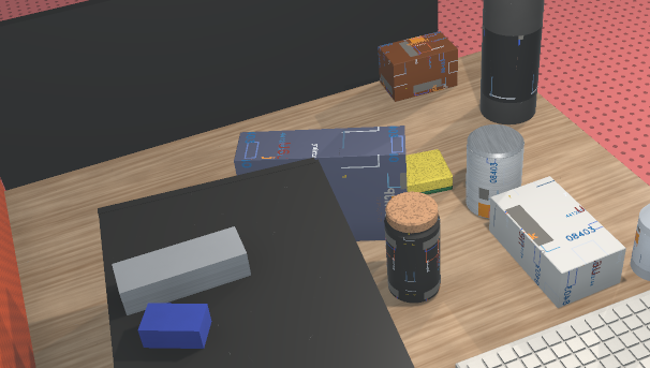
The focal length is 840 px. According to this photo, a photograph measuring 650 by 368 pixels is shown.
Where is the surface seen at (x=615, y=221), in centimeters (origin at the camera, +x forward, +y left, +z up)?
(109.9, -38.6, -5.0)

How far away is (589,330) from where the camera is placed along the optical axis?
940 millimetres

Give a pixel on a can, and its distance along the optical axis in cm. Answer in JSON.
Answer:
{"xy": [492, 165], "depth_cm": 106.4}

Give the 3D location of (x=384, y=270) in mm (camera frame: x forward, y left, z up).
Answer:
(1068, -76, -111)

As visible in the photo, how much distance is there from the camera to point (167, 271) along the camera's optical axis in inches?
30.40

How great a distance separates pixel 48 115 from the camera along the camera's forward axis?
1.453 m

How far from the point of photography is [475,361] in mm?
921

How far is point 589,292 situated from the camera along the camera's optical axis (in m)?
0.998

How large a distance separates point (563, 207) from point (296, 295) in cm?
42.8

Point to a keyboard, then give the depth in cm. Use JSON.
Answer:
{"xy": [622, 357], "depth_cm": 90.5}

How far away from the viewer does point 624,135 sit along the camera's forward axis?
235.7 centimetres

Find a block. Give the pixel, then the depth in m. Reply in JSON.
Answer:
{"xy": [175, 325], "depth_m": 0.728}

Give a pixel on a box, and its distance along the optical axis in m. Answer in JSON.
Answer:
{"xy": [418, 65], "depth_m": 1.342}

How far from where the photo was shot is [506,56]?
1218mm

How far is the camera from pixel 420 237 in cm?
94.7
